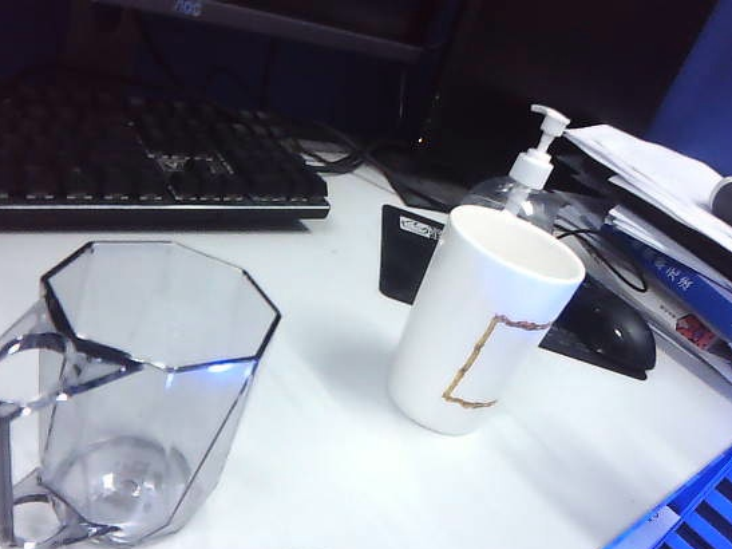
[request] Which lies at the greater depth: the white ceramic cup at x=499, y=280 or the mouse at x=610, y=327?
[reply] the mouse
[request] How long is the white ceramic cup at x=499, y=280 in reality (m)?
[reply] ~0.140 m
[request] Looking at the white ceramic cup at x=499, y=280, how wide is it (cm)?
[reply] ~7.2 cm
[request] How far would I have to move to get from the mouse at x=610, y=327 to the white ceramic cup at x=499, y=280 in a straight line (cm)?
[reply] ~27.1 cm
